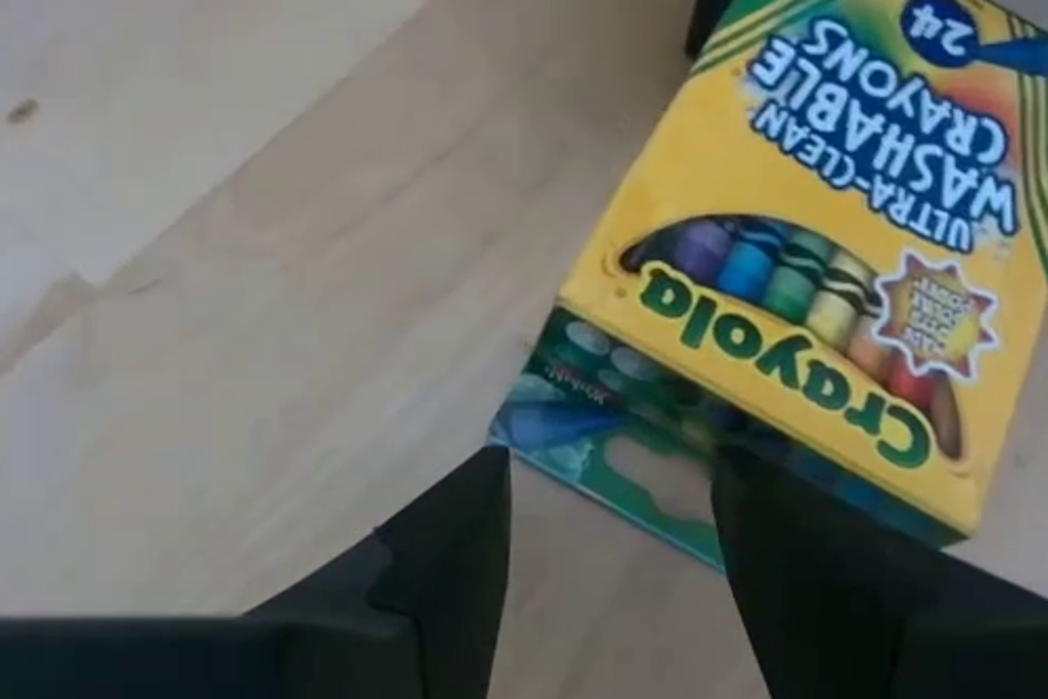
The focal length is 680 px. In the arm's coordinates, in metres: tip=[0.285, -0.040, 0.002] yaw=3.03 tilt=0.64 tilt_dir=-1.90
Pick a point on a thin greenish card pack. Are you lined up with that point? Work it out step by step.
Thin greenish card pack: at (643, 431)
Where the gripper would land if it went straight down: (608, 482)
Error right in the picture ≈ 0.006 m
Error up in the picture ≈ 0.009 m
Picture right, in the arm's axes = (cos(yaw), sin(yaw)) = (cos(3.03), sin(3.03)) = (-0.994, 0.111)
Picture up, in the arm's axes = (-sin(yaw), cos(yaw)) = (-0.111, -0.994)
Move = error right × picture right + error up × picture up = 0.006 × (-0.994, 0.111) + 0.009 × (-0.111, -0.994) = (-0.007, -0.008) m
Goal = tip + move = (0.285, -0.040) + (-0.007, -0.008) = (0.278, -0.048) m
Length of the move = √((-0.007)² + (-0.008)²) = 0.011 m
Lined up (within 0.02 m)? 0.011 < 0.02, so yes
